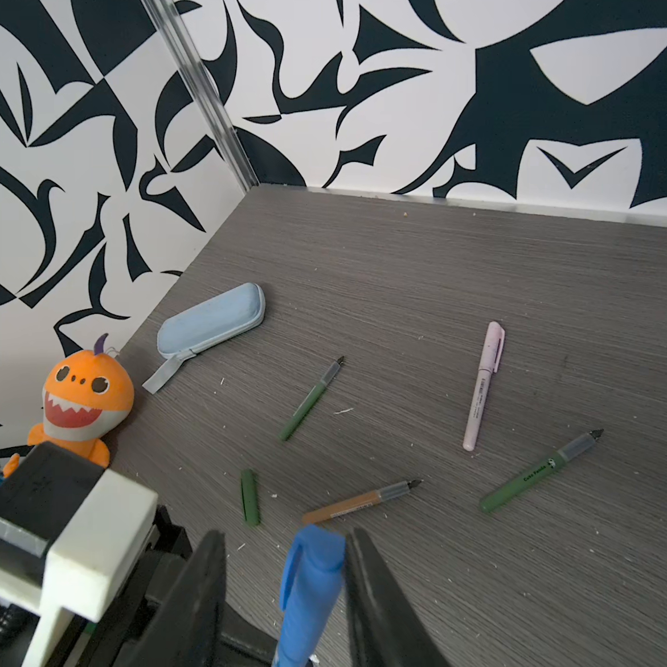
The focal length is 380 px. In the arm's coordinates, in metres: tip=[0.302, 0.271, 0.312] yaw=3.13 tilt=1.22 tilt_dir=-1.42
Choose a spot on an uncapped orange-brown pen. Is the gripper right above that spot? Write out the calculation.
Uncapped orange-brown pen: pixel (363, 500)
Spot straight below the gripper: (309, 557)
Error right in the image ≈ -0.049 m (measured in the arm's xy plane; from this camera angle, the point appears right of the landing spot)
Error up in the image ≈ 0.107 m
Image right, in the arm's axes = (cos(yaw), sin(yaw)) = (cos(3.13), sin(3.13)) = (-1.000, 0.012)
Image up, in the arm's axes = (-sin(yaw), cos(yaw)) = (-0.012, -1.000)
Move = error right × image right + error up × image up = -0.049 × (-1.000, 0.012) + 0.107 × (-0.012, -1.000) = (0.048, -0.108) m
New position = tip + move = (0.302, 0.271) + (0.048, -0.108) = (0.350, 0.163) m
Length of the move = √(0.048² + (-0.108)²) = 0.118 m
Lined up (within 0.02 m)? 0.118 ≥ 0.02, so no
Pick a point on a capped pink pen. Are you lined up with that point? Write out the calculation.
Capped pink pen: pixel (482, 387)
Spot straight below the gripper: (309, 557)
Error right in the image ≈ 0.087 m
Error up in the image ≈ 0.194 m
Image right, in the arm's axes = (cos(yaw), sin(yaw)) = (cos(3.13), sin(3.13)) = (-1.000, 0.012)
Image up, in the arm's axes = (-sin(yaw), cos(yaw)) = (-0.012, -1.000)
Move = error right × image right + error up × image up = 0.087 × (-1.000, 0.012) + 0.194 × (-0.012, -1.000) = (-0.089, -0.193) m
New position = tip + move = (0.302, 0.271) + (-0.089, -0.193) = (0.213, 0.078) m
Length of the move = √((-0.089)² + (-0.193)²) = 0.213 m
Lined up (within 0.02 m)? 0.213 ≥ 0.02, so no
